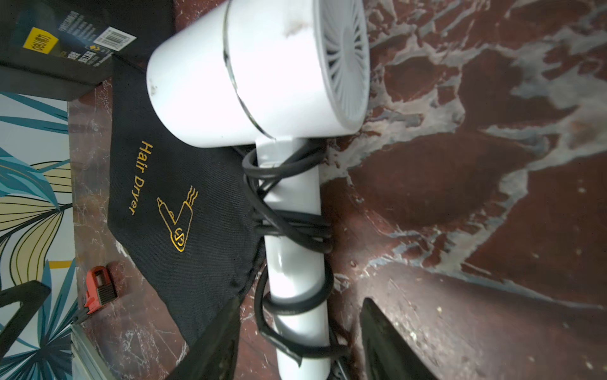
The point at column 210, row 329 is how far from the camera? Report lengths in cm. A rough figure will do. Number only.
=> 7
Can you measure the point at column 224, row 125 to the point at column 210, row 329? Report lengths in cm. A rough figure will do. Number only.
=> 8
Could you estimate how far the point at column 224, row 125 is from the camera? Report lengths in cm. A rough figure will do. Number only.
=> 11
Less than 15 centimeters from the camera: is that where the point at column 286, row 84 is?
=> Yep.
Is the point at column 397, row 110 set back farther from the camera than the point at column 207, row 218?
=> Nope.
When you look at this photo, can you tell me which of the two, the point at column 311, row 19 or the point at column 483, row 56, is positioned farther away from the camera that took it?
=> point at column 483, row 56
